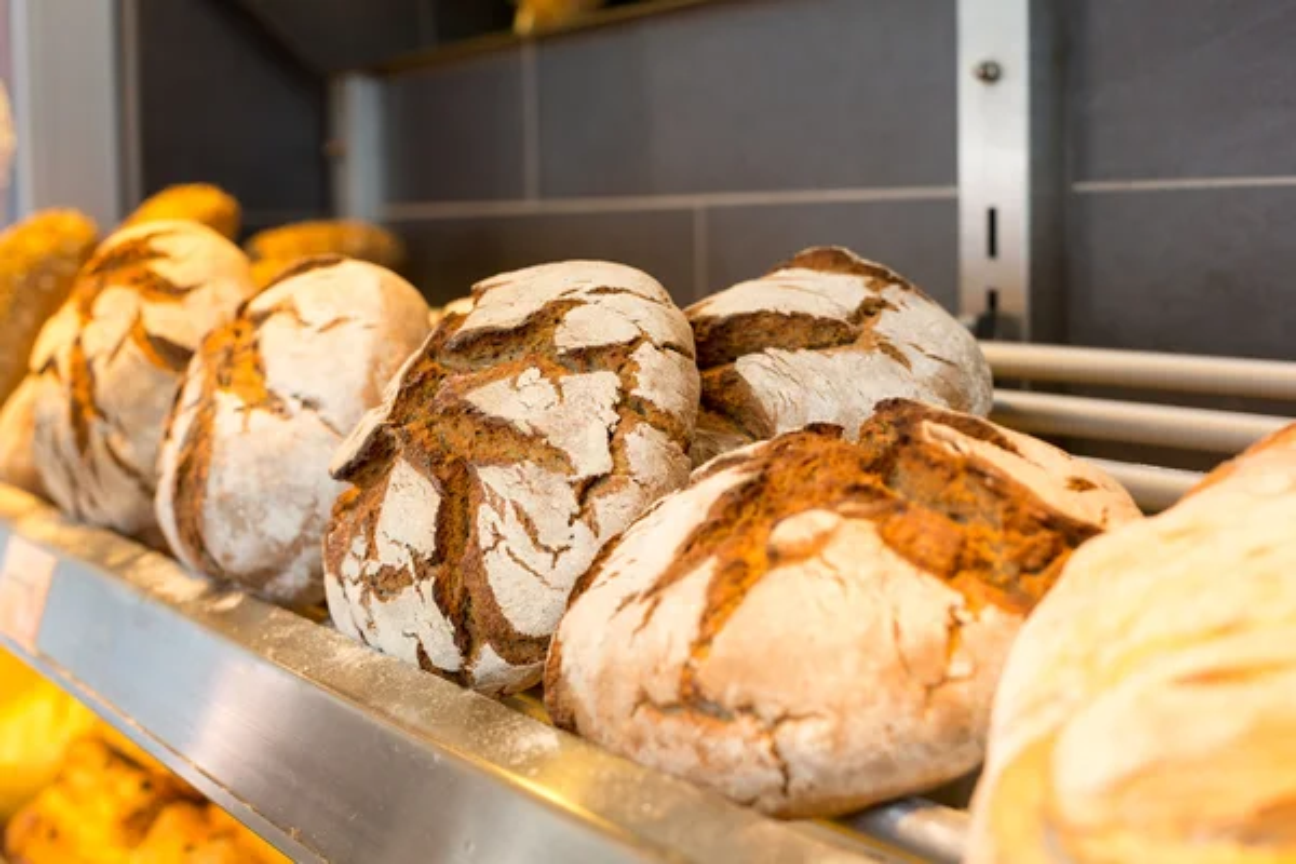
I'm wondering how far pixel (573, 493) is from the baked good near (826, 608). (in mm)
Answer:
140 millimetres
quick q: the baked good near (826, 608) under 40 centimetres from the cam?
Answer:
no
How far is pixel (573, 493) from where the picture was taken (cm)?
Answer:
86.9 centimetres
